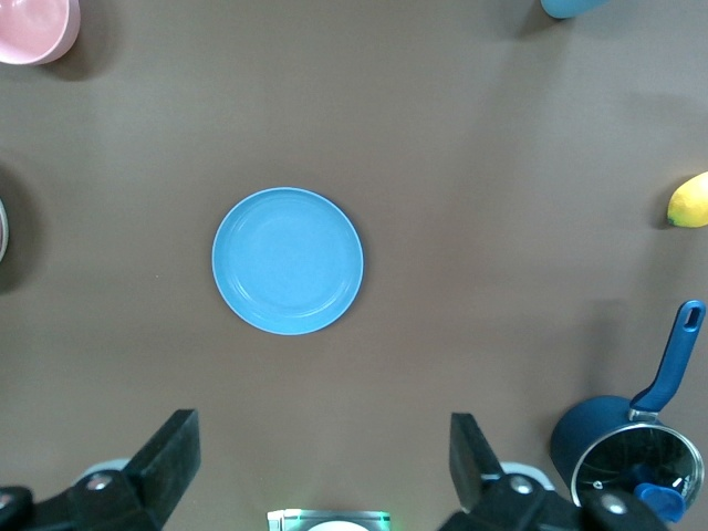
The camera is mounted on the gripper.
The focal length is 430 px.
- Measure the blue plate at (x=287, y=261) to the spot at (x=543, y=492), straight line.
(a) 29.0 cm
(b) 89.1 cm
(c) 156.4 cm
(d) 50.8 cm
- d
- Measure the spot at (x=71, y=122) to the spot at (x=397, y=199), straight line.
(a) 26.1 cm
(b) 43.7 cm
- b
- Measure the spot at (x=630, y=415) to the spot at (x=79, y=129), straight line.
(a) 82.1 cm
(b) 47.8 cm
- a
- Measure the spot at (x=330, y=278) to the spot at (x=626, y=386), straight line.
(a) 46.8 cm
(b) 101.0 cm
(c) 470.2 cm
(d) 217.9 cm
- a
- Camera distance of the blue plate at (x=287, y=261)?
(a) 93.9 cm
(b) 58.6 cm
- b
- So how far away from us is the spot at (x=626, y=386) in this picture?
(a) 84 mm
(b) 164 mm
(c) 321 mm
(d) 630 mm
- d
